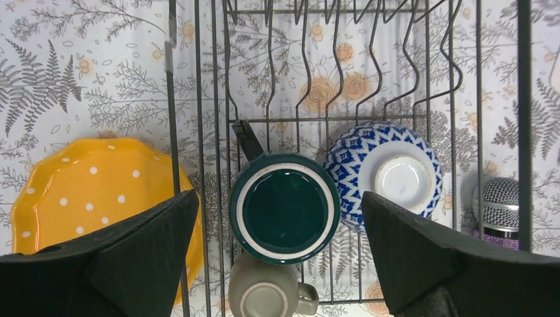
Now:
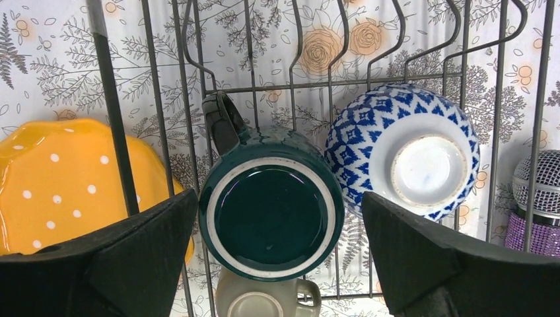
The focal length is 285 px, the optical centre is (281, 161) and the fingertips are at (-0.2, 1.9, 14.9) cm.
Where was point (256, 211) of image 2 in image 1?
[274, 204]
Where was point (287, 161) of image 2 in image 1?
[299, 166]
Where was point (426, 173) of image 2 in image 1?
[402, 185]
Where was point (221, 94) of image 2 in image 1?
[246, 121]
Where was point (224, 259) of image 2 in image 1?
[248, 242]
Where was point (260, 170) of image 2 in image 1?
[279, 172]
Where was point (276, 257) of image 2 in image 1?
[288, 242]
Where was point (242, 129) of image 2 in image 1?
[262, 146]
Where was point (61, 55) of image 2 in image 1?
[111, 88]
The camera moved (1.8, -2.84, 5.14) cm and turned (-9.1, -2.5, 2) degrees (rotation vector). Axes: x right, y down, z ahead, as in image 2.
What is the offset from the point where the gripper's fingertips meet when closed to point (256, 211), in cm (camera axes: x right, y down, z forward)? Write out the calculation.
Same point in image 1: (274, 204)
Lens distortion: small
Corrected for the turn = (274, 204) rotated by (9.1, 2.5, -2) degrees = (287, 158)
Parallax in y = 158 - 211 = -53 px
Pixels from centre = 158 - 161 = -3 px
Depth = (focal length * move down - pixels from centre * move ahead) / parallax = (285 * (-2.84) - (-3) * 5.14) / (-53) = (-809.4 - (-15.42)) / (-53) = -793.98 / (-53) = 15.0 cm
Right of the camera = (x - centre x) * depth / focal length = (256 - 281) * 15.0 / 285 = -1.3 cm
Down from the camera = (y - centre y) * depth / focal length = (211 - 161) * 15.0 / 285 = 2.6 cm
From the fingertips = (right, down, depth) - fingertips = (-1.3, 2.6, 15.0) - (-0.2, 1.9, 14.9) = (-1.1, 0.7, 0.1) cm
If I closed now, would that point be between the fingertips? yes
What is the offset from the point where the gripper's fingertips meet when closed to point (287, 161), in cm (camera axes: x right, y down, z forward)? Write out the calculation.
Same point in image 1: (299, 166)
Lens distortion: small
Corrected for the turn = (299, 166) rotated by (9.1, 2.5, -2) degrees = (311, 120)
Parallax in y = 120 - 161 = -41 px
Pixels from centre = 120 - 161 = -41 px
Depth = (focal length * move down - pixels from centre * move ahead) / parallax = (285 * (-2.84) - (-41) * 5.14) / (-41) = (-809.4 - (-210.74)) / (-41) = -598.66 / (-41) = 14.6 cm
Right of the camera = (x - centre x) * depth / focal length = (287 - 281) * 14.6 / 285 = 0.3 cm
Down from the camera = (y - centre y) * depth / focal length = (161 - 161) * 14.6 / 285 = 0.0 cm
From the fingertips = (right, down, depth) - fingertips = (0.3, 0.0, 14.6) - (-0.2, 1.9, 14.9) = (0.5, -1.9, -0.3) cm
If I closed now, would that point be between the fingertips? maybe
